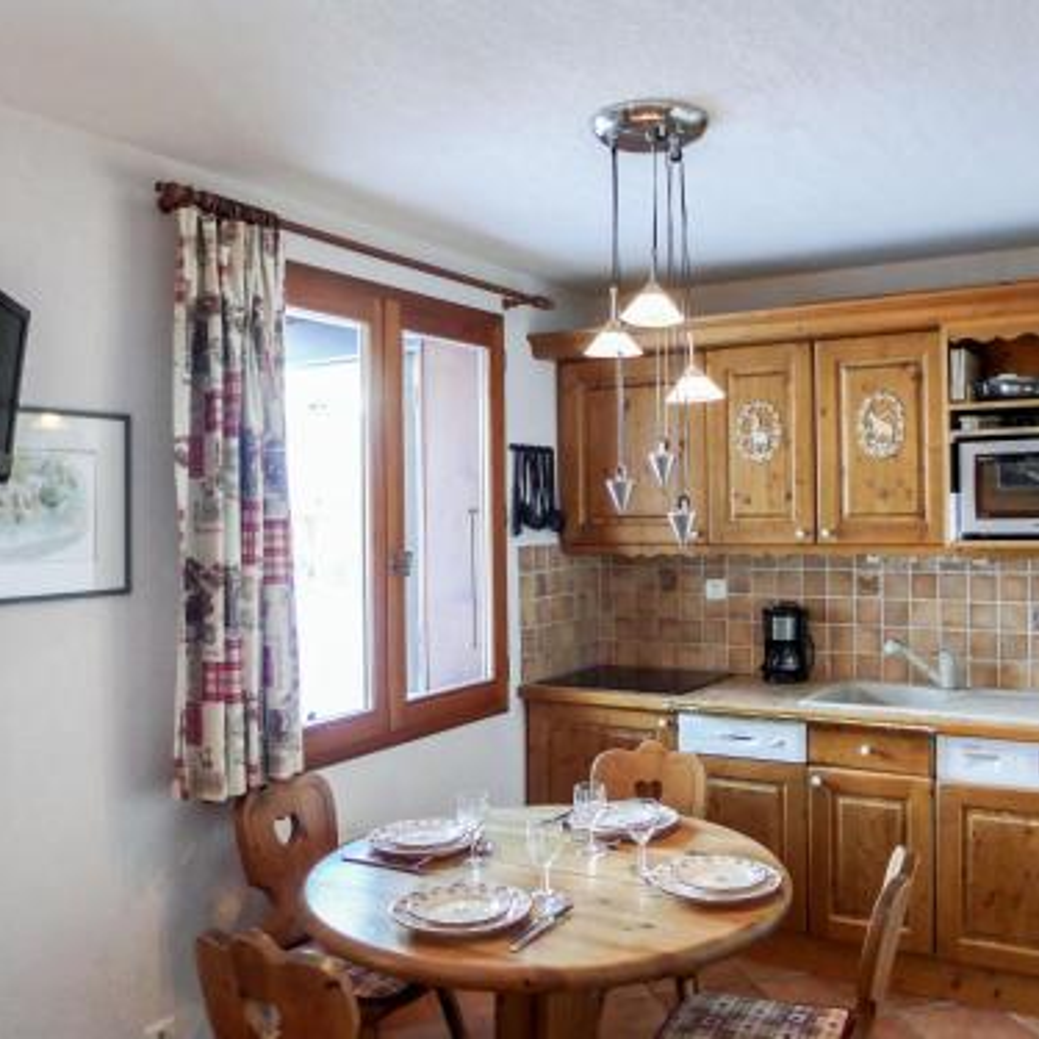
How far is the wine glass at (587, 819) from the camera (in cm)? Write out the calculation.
Endpoints: (592, 779), (588, 859)
True span ~ 19.1 cm
Apparent span = sqrt((592 - 588)**2 + (859 - 779)**2) = 80 px
Focal length ~ 1020 px
Distance from the camera = focal length * true span / apparent span = 1020 * 19.1 / 80 = 243.5 cm
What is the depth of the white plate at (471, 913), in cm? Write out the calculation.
Endpoints: (391, 909), (532, 909)
True span ~ 27.3 cm
Apparent span = 532 - 391 = 141 px
Distance from the camera = focal length * true span / apparent span = 1020 * 27.3 / 141 = 197.5 cm
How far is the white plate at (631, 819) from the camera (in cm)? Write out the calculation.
Endpoints: (570, 827), (679, 813)
True span ~ 27.2 cm
Apparent span = sqrt((679 - 570)**2 + (827 - 813)**2) = 110 px
Distance from the camera = focal length * true span / apparent span = 1020 * 27.2 / 110 = 252.2 cm
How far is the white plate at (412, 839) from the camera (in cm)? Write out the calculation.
Endpoints: (366, 842), (471, 830)
True span ~ 24.9 cm
Apparent span = sqrt((471 - 366)**2 + (842 - 830)**2) = 106 px
Distance from the camera = focal length * true span / apparent span = 1020 * 24.9 / 106 = 239.6 cm
